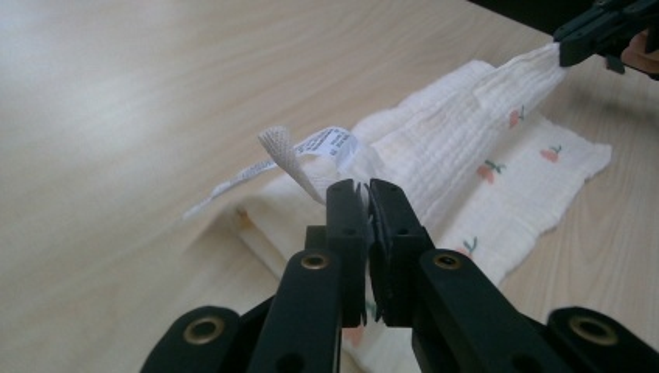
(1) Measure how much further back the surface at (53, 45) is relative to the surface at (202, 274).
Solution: 100 mm
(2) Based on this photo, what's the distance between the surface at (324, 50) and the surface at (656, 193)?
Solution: 304 mm
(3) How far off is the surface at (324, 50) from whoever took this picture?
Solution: 328 mm
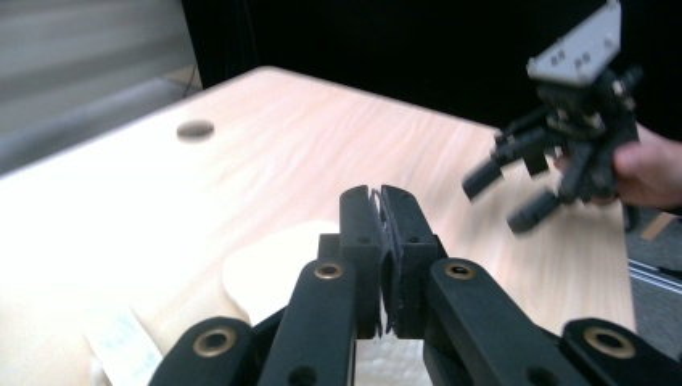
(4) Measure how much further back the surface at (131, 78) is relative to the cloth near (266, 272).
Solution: 1263 mm
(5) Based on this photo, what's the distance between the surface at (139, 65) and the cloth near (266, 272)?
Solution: 1670 mm
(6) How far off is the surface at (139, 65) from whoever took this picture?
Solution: 1575 mm
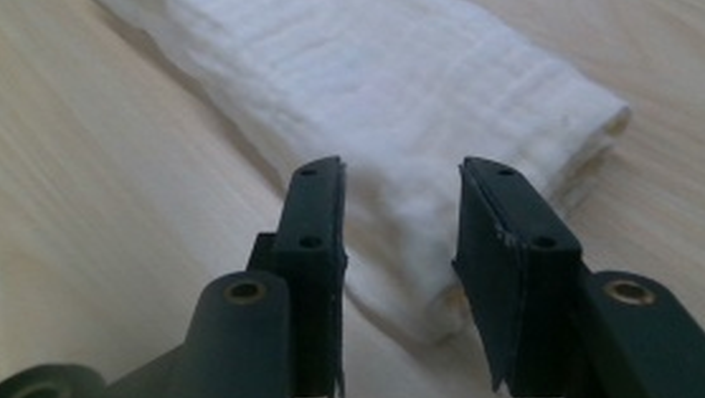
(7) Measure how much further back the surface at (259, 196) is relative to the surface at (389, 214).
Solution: 38 mm
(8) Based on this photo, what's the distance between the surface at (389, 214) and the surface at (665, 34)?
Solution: 115 mm
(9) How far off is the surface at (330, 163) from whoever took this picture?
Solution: 94 mm
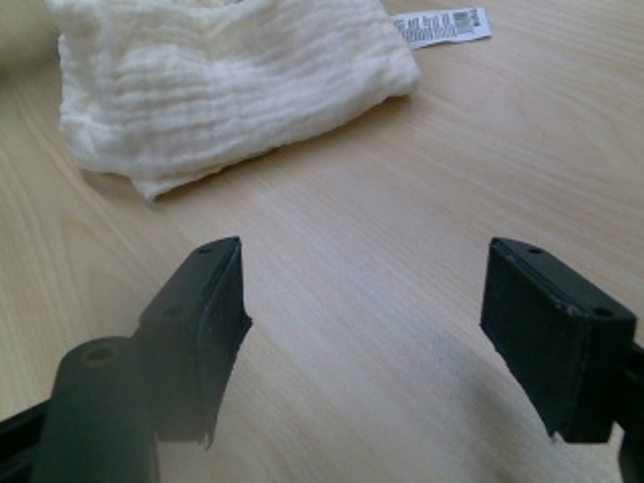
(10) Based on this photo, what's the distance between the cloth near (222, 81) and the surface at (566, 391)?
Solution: 184 mm
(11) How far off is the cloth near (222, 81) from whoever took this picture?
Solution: 200 mm
